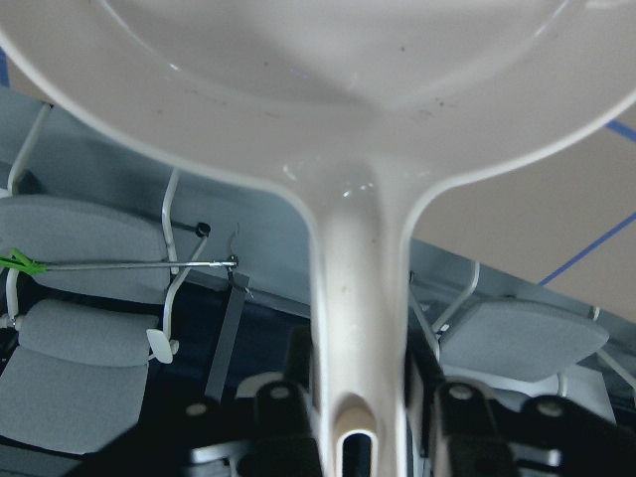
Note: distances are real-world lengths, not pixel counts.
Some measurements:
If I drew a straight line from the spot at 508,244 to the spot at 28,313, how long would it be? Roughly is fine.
approximately 56 inches
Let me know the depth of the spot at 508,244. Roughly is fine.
approximately 24 inches
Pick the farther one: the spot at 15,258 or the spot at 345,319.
the spot at 15,258
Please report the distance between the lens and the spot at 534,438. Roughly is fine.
approximately 4 inches
